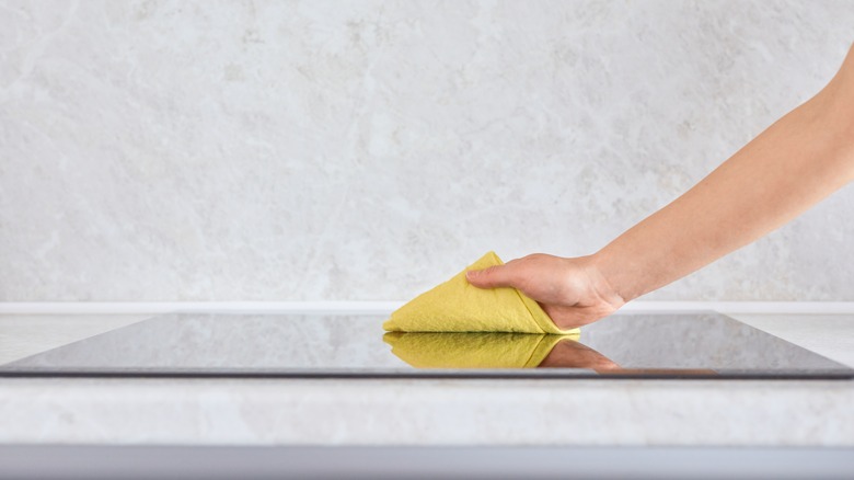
Operator: Please report the distance between the lens and the microfiber cloth at x=472, y=309. Use metres. Digits only.
Robot: 1.27
